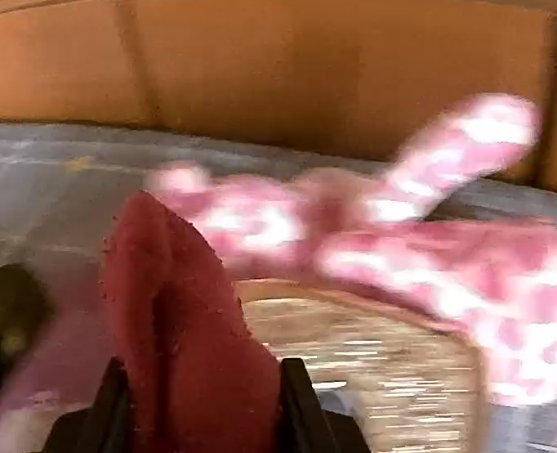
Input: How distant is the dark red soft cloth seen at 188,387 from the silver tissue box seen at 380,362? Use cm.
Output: Looks like 9.4 centimeters.
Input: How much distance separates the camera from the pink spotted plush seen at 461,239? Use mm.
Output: Looks like 215 millimeters.
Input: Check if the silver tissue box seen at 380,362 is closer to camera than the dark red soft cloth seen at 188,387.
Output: no
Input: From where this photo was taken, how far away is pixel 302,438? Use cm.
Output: That's 9.0 centimeters.
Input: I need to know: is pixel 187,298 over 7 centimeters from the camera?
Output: yes
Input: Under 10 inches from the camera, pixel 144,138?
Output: no
